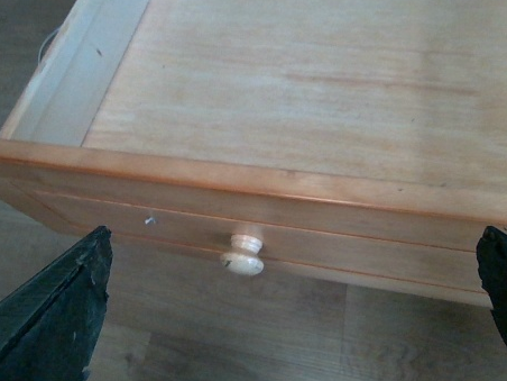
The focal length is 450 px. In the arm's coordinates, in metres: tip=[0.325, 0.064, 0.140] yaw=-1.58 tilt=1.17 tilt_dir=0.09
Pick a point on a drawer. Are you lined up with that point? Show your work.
Drawer: pixel (283, 183)
Spot straight below the gripper: (337, 375)
Error right in the image ≈ -0.011 m
Error up in the image ≈ 0.062 m
Image right, in the arm's axes = (cos(yaw), sin(yaw)) = (cos(-1.58), sin(-1.58)) = (-0.009, -1.000)
Image up, in the arm's axes = (-sin(yaw), cos(yaw)) = (1.000, -0.009)
Move = error right × image right + error up × image up = -0.011 × (-0.009, -1.000) + 0.062 × (1.000, -0.009) = (0.062, 0.010) m
New position = tip + move = (0.325, 0.064) + (0.062, 0.010) = (0.387, 0.074) m
Length of the move = √(0.062² + 0.010²) = 0.063 m
Lined up (within 0.02 m)? 0.063 ≥ 0.02, so no
